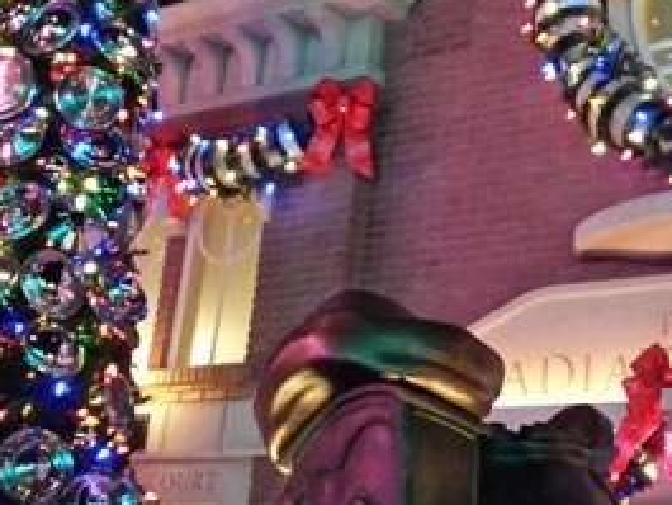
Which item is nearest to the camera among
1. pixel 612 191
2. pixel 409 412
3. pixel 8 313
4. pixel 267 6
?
pixel 409 412

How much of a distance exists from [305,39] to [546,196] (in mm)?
2460

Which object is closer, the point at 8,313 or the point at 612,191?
the point at 8,313

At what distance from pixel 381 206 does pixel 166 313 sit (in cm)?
197

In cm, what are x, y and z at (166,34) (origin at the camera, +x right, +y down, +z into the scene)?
(-131, -170, 995)

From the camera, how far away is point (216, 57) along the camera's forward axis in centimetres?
979

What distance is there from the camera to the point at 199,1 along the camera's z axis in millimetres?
9646

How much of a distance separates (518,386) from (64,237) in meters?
3.70

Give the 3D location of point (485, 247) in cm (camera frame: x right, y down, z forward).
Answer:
(97, -3, 809)

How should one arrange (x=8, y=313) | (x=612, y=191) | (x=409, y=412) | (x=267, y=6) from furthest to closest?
1. (x=267, y=6)
2. (x=612, y=191)
3. (x=8, y=313)
4. (x=409, y=412)

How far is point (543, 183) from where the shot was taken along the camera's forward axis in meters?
7.90

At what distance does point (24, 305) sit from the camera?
4.26 m

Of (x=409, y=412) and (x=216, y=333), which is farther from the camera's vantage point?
(x=216, y=333)

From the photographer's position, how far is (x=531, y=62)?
817 cm

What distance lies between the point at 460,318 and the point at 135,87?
3.88 m

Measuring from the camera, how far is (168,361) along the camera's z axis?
9.54m

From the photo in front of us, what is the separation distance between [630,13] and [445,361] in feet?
15.6

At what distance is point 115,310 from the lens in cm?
436

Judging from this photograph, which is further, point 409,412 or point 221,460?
point 221,460

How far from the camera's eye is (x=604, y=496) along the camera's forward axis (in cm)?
387

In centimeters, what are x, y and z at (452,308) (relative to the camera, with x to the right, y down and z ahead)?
(76, 36, 815)

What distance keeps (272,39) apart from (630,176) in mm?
3240

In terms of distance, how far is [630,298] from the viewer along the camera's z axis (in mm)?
7063
